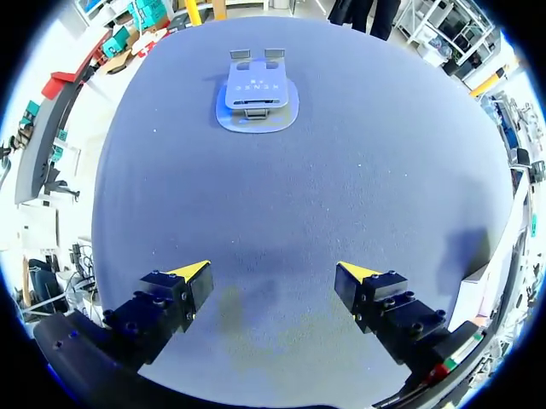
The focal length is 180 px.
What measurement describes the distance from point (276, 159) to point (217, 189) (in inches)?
2.29

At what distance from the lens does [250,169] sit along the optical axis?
6.06 inches

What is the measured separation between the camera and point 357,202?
0.503ft

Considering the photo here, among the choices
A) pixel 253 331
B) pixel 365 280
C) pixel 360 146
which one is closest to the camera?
pixel 365 280

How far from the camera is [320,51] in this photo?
17.9 centimetres

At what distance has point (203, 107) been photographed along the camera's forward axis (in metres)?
0.161

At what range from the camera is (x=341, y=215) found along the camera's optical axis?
0.151m

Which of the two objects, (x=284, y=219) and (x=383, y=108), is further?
(x=383, y=108)

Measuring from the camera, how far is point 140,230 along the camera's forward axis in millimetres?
143

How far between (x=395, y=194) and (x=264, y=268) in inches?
5.83

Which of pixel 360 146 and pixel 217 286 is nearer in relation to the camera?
pixel 217 286

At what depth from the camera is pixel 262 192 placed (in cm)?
15.2

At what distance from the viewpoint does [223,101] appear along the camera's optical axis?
16.1cm

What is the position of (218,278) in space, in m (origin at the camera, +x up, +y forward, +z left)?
(-0.068, 0.141, 0.048)

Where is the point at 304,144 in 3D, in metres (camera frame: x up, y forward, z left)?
(0.051, 0.159, -0.027)

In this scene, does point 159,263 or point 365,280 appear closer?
point 365,280

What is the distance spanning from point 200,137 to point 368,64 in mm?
252

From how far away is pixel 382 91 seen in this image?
0.174 meters

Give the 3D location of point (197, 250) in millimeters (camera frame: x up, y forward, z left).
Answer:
(-45, 143, 67)

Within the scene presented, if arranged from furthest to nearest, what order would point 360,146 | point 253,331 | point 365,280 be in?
point 360,146 → point 253,331 → point 365,280

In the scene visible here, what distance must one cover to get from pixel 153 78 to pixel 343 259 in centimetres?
32.2

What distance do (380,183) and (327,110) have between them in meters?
0.093

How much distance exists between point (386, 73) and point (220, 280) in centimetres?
34.1
